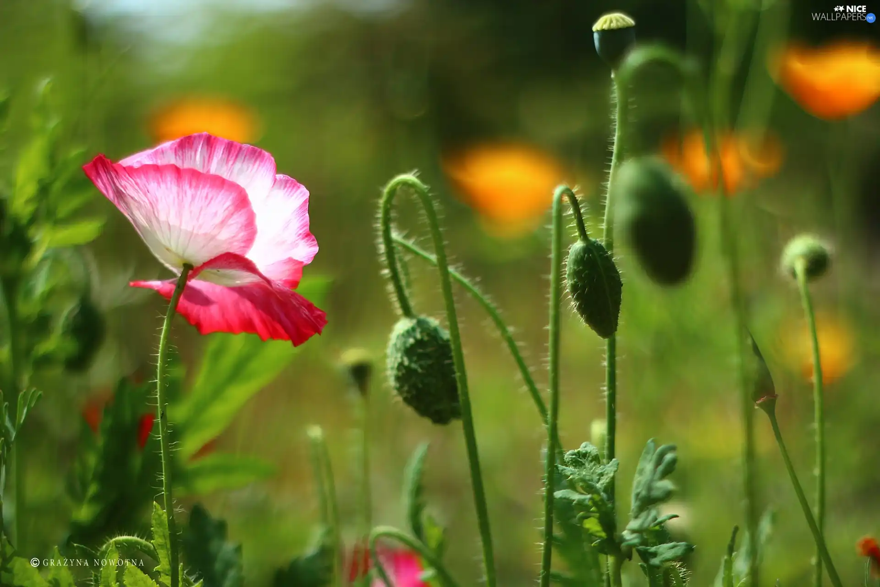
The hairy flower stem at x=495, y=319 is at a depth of 0.301 m.
